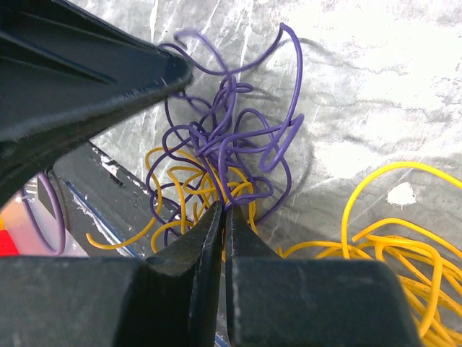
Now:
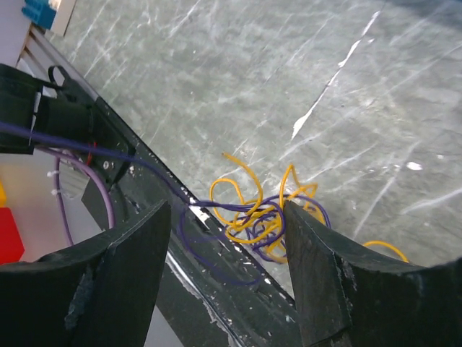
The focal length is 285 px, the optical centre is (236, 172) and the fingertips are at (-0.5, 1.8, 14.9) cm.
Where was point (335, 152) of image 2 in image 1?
[189, 30]
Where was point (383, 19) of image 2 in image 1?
out of view
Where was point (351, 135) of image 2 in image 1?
[196, 1]
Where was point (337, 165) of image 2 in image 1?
[195, 45]
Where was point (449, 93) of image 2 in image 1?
out of view
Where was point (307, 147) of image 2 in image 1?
[166, 41]
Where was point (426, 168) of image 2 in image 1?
out of view
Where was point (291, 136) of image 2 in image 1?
[151, 37]
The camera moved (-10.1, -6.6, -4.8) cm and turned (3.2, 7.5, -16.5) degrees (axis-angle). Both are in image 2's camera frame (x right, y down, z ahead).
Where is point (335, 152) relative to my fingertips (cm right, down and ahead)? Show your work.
Match in image 1: (189, 30)
Lens distortion: small
With the camera's turn undone = (189, 30) rotated by (-3.2, -7.5, 16.5) degrees = (192, 34)
Shift in x = 192 − 335 = -143 px
Pixels from centre = 192 − 236 = -44 px
Depth = (focal length × move right − pixels from centre × move ahead) ÷ shift = (285 × (-10.1) − (-44) × (-4.8)) ÷ (-143) = (-2878.5 − 211.2) ÷ (-143) = -3089.7 ÷ (-143) = 21.6 cm
Right of the camera = (x − centre x) × depth ÷ focal length = (335 − 236) × 21.6 ÷ 285 = 7.5 cm
Down from the camera = (y − centre y) × depth ÷ focal length = (152 − 172) × 21.6 ÷ 285 = -1.5 cm
Offset = (right, down, depth) − fingertips = (7.5, -1.5, 21.6) − (-0.5, 1.8, 14.9) = (8.0, -3.3, 6.7) cm
Would closing now pinch that exact spot? no
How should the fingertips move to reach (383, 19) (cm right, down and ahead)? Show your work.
Match in image 1: out of view, so can't triangulate
Depth ≈ 20.4 cm
Right of the camera ≈ 10.7 cm
Down from the camera ≈ -11.1 cm
Offset = (right, down, depth) − fingertips = (10.7, -11.1, 20.4) − (-0.5, 1.8, 14.9) = (11.2, -12.9, 5.5) cm
Would closing now pinch that exact spot? no
